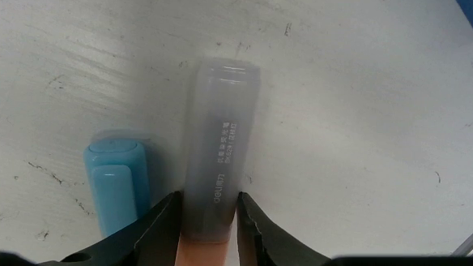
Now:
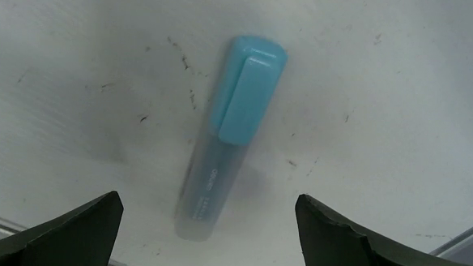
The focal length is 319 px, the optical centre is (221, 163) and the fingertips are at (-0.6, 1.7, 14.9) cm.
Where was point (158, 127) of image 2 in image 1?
[64, 238]
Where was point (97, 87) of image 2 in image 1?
out of view
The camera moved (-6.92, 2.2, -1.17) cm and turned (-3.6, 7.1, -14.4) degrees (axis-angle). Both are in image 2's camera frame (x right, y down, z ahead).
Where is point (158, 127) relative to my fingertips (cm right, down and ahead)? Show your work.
In image 1: (64, 238)
Lens distortion: small
Corrected for the turn = (64, 238) rotated by (3.6, -7.1, 14.4) degrees = (1, 173)
Shift in x = 1 - 158 = -157 px
Pixels from centre = 1 - 221 = -220 px
Depth = (focal length * move right - pixels from centre * move ahead) / shift = (319 * (-6.92) - (-220) * (-1.17)) / (-157) = (-2207.48 - 257.4) / (-157) = -2464.88 / (-157) = 15.7 cm
Right of the camera = (x - centre x) * depth / focal length = (158 - 221) * 15.7 / 319 = -3.1 cm
Down from the camera = (y - centre y) * depth / focal length = (127 - 163) * 15.7 / 319 = -1.8 cm
Offset = (right, down, depth) - fingertips = (-3.1, -1.8, 15.7) - (-0.6, 1.7, 14.9) = (-2.5, -3.5, 0.8) cm
Between the fingers? no
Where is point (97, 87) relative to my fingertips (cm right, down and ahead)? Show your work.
In image 1: out of view, so can't triangulate
Depth ~ 14.0 cm
Right of the camera = (x - centre x) * depth / focal length = (97 - 221) * 14.0 / 319 = -5.4 cm
Down from the camera = (y - centre y) * depth / focal length = (87 - 163) * 14.0 / 319 = -3.3 cm
Offset = (right, down, depth) - fingertips = (-5.4, -3.3, 14.0) - (-0.6, 1.7, 14.9) = (-4.8, -5.0, -0.9) cm
Between the fingers? no
